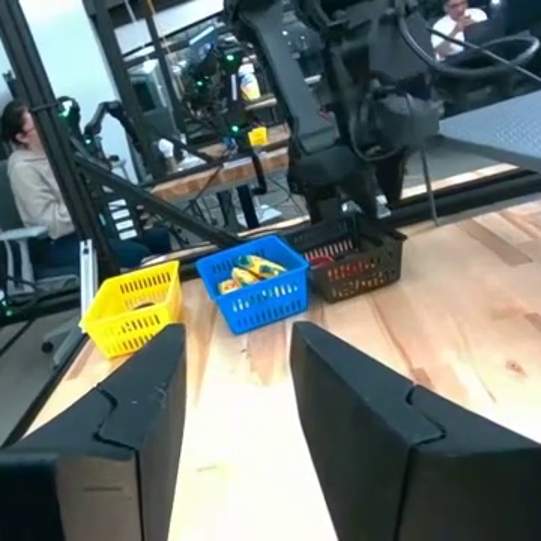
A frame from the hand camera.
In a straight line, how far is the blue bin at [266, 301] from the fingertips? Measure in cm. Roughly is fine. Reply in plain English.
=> The gap from the gripper tips to the blue bin is around 44 centimeters.
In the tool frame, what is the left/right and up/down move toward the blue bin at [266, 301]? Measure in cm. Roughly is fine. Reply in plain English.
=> The sideways and vertical offset from the gripper's axis to the blue bin at [266, 301] is 6 centimeters right and 17 centimeters down.
